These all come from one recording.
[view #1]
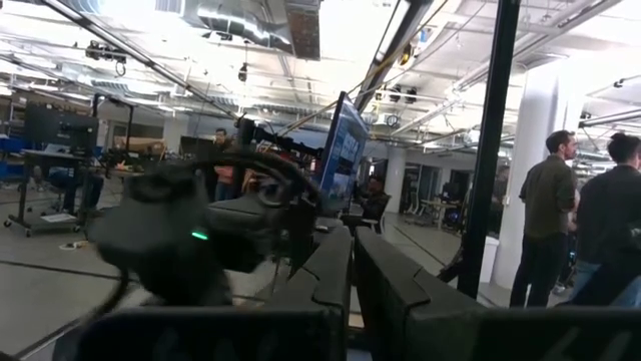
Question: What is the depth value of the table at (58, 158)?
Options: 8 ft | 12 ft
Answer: 12 ft

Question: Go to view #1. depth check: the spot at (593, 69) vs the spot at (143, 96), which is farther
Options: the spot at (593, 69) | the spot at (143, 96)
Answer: the spot at (143, 96)

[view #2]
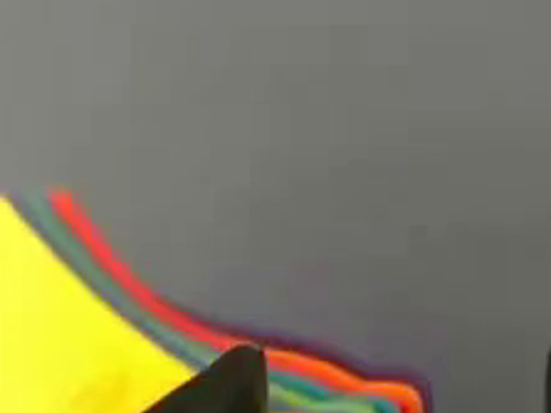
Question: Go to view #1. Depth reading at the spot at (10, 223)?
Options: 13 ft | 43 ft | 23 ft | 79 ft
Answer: 13 ft

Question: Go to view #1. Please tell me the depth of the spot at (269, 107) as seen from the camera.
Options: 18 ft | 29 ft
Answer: 18 ft

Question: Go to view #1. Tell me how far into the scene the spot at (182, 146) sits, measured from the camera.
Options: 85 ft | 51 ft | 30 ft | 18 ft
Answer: 18 ft

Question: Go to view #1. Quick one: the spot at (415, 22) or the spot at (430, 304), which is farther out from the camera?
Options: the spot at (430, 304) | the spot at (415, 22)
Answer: the spot at (415, 22)

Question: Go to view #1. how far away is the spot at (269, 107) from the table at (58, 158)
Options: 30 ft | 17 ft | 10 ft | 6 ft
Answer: 10 ft

